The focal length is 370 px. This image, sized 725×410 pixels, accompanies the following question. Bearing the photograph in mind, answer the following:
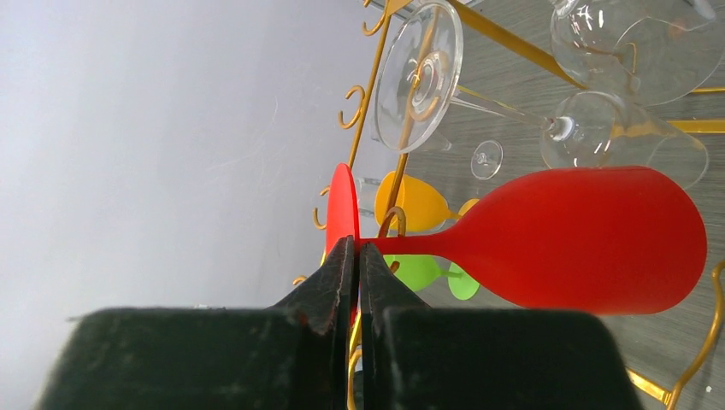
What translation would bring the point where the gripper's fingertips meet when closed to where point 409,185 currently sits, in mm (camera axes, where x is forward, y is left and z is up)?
(370, -65, 46)

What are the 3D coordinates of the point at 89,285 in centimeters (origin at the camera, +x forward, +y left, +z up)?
(67.6, 50.9, -14.7)

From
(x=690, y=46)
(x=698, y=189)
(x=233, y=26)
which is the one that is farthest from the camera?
(x=233, y=26)

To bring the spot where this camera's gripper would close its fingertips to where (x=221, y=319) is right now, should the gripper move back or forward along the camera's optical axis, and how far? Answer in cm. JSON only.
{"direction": "back", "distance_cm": 11.6}

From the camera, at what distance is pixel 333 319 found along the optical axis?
70 millimetres

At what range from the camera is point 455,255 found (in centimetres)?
17.2

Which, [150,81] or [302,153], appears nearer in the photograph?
[150,81]

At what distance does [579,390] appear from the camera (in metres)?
0.030

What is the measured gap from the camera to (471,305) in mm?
581

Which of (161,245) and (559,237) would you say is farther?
(161,245)

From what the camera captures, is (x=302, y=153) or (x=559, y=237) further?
(x=302, y=153)

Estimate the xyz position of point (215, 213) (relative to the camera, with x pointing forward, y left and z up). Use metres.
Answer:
(0.748, 0.304, -0.014)

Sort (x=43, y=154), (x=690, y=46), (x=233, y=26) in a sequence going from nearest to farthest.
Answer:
(x=690, y=46)
(x=43, y=154)
(x=233, y=26)

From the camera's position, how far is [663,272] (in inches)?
6.49

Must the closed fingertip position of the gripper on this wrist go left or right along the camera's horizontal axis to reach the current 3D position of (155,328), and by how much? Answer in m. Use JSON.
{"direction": "left", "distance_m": 0.016}

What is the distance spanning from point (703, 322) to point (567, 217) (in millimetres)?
291

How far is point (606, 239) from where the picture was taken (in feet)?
0.528

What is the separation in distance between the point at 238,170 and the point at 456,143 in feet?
1.435

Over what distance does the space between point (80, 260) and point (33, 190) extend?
14.1 cm

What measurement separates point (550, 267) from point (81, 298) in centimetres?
80.4

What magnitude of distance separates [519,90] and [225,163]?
0.558 m

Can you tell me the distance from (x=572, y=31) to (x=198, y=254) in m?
0.732

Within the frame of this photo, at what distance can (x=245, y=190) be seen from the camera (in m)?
0.766

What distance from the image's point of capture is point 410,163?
822mm

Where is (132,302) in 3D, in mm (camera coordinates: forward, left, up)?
(710, 449, -187)

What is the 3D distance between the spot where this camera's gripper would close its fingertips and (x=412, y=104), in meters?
0.084

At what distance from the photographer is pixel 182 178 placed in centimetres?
71.4
